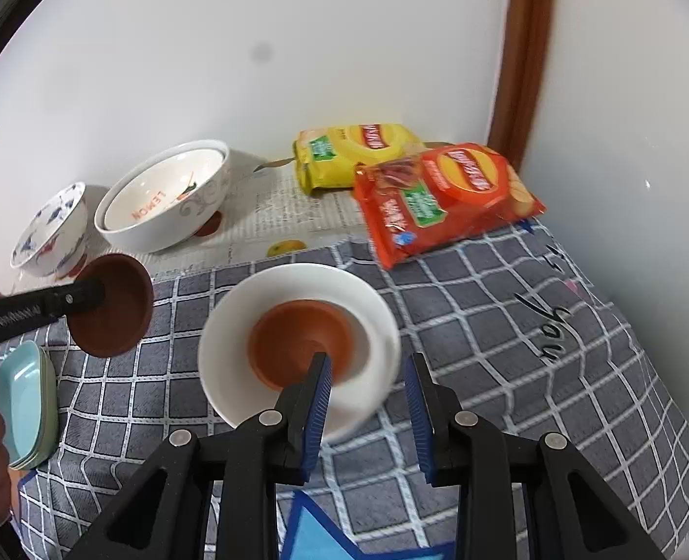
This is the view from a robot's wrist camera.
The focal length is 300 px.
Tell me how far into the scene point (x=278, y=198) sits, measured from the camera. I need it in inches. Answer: 14.3 in
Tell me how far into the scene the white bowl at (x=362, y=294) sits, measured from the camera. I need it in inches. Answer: 7.7 in
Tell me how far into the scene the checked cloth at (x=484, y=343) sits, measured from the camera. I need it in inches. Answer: 8.5 in
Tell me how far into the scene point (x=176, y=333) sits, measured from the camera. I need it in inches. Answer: 9.5 in
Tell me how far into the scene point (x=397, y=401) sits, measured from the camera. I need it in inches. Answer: 7.7 in
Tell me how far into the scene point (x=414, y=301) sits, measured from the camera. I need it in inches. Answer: 9.5 in
